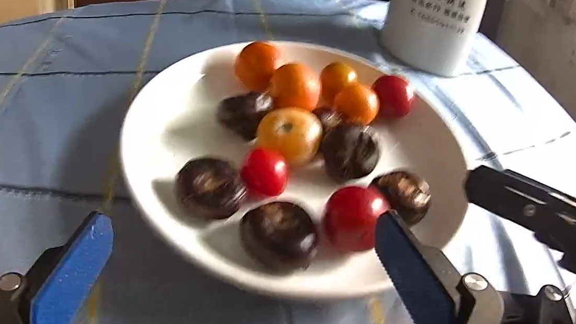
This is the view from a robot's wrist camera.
Does the small red fruit near [264, 171] come in wider than 7 centimeters? (yes/no)
no
Up or down in the image: which way must the larger red fruit near [392, 95] move to reach the small red fruit near [264, 171]?
down
How must the larger red fruit near [392, 95] translate in the camera frame (left/right, up/down, forward/back) to arrive where the white oval plate near [153, 116] is? Give it in cm.
19.6 centimeters to the left, 1.9 centimeters down, 1.8 centimeters back
